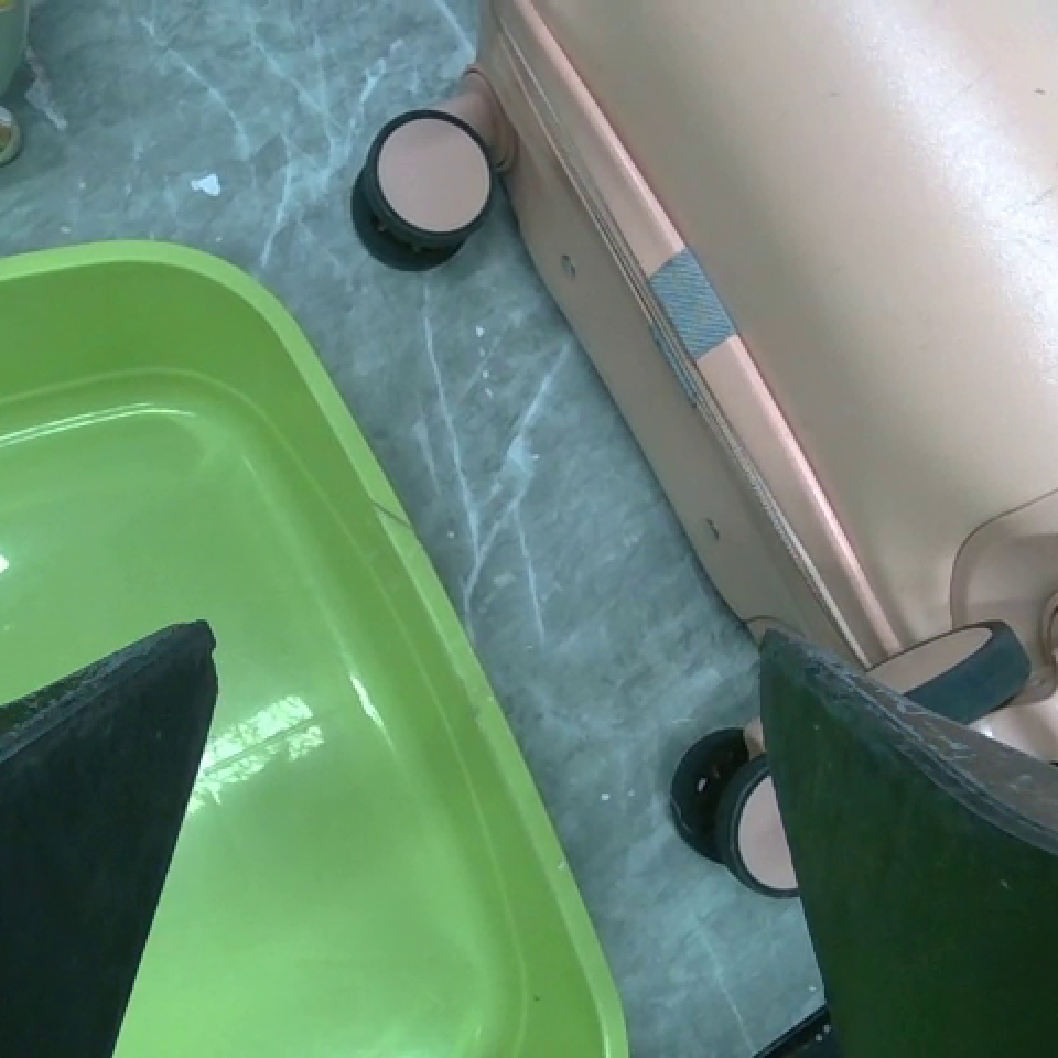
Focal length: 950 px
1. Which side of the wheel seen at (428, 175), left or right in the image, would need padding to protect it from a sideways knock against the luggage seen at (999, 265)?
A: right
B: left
A
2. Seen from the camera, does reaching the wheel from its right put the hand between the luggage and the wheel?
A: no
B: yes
B
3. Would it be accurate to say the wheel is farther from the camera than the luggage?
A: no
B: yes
B
